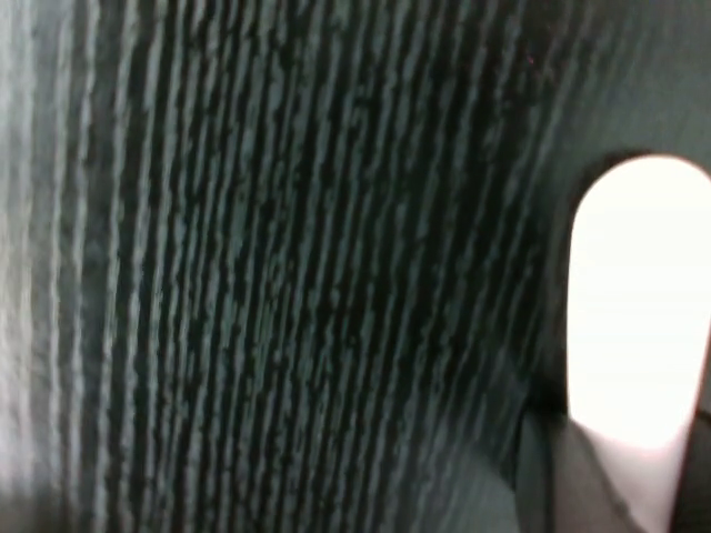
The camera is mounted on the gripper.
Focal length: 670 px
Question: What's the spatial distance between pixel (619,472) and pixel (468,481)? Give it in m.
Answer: 0.027 meters

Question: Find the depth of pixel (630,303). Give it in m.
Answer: 0.112 meters

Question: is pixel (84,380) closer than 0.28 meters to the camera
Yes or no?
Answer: Yes

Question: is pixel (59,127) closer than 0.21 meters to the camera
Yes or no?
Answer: Yes

